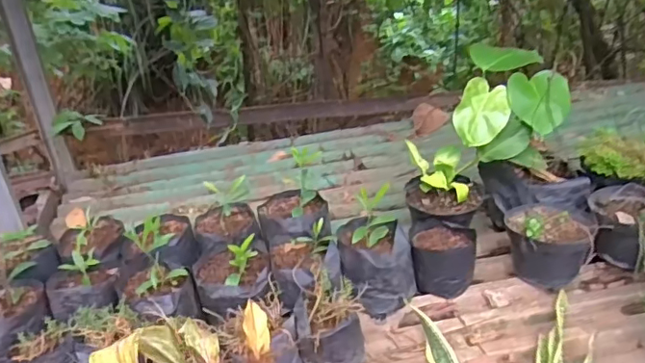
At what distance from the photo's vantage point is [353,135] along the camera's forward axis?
180.0 centimetres

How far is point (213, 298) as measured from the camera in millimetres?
1019

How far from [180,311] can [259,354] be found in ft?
0.685

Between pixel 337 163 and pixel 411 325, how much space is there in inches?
26.70

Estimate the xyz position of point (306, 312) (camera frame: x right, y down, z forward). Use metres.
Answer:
(-0.030, 0.239, 1.001)

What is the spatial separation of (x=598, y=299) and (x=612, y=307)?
0.028m

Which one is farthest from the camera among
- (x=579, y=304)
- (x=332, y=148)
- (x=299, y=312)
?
(x=332, y=148)

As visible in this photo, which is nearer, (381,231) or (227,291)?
(227,291)

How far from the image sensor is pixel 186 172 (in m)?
1.754

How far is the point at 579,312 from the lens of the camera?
1091 mm

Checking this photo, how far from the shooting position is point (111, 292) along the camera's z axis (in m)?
1.025

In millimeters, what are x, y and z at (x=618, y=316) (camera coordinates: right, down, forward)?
(552, 254, 1071)

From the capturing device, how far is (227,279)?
3.408 feet

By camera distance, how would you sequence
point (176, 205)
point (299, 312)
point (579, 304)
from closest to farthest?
point (299, 312), point (579, 304), point (176, 205)

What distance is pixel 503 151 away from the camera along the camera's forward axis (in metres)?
1.184

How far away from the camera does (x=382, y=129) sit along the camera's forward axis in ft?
6.005

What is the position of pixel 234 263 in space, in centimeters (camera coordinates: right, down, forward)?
(-17.2, 15.9, 106.0)

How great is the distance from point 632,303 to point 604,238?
13.1 centimetres

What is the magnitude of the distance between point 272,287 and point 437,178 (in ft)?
1.362

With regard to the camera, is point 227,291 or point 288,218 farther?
point 288,218

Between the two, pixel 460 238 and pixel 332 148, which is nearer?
pixel 460 238

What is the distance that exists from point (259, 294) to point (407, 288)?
0.292 metres

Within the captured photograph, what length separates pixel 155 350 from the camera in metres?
0.479
